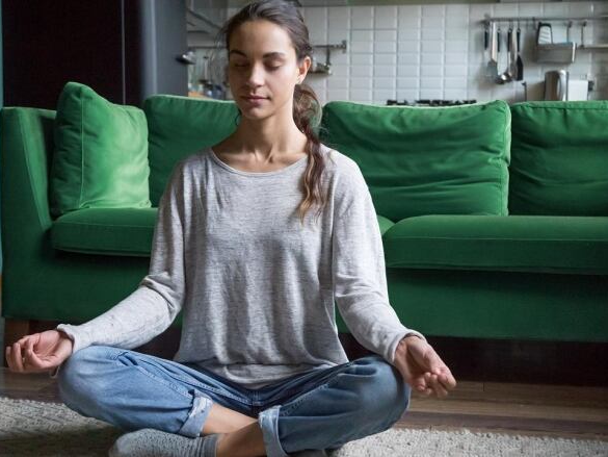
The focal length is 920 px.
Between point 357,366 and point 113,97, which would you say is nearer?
point 357,366

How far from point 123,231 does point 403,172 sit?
3.03 ft

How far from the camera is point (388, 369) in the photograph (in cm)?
144

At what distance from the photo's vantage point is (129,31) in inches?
171

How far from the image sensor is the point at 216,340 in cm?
162

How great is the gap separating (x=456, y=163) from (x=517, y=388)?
0.79 m

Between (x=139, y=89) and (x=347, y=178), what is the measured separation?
9.51 feet

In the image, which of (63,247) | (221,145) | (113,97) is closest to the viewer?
(221,145)

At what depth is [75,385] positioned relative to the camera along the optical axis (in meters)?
1.48

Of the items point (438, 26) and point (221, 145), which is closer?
point (221, 145)

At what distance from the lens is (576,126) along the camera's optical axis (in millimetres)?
2887

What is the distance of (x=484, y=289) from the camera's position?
240cm

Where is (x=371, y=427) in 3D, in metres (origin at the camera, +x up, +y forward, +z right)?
(-0.32, 1.49, 0.11)

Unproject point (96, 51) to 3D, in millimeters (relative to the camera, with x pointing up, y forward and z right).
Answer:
(836, 4337, -983)

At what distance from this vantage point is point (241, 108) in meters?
1.58

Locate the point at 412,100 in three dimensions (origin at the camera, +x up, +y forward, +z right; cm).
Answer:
(86, 626, 73)

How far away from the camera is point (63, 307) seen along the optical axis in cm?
262

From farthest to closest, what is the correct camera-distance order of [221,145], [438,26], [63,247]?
[438,26] → [63,247] → [221,145]

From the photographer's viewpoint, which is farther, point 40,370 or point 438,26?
point 438,26

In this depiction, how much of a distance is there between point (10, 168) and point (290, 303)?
4.37 ft

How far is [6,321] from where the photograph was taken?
268cm

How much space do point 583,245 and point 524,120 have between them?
750 mm

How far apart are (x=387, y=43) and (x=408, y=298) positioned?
4114 millimetres
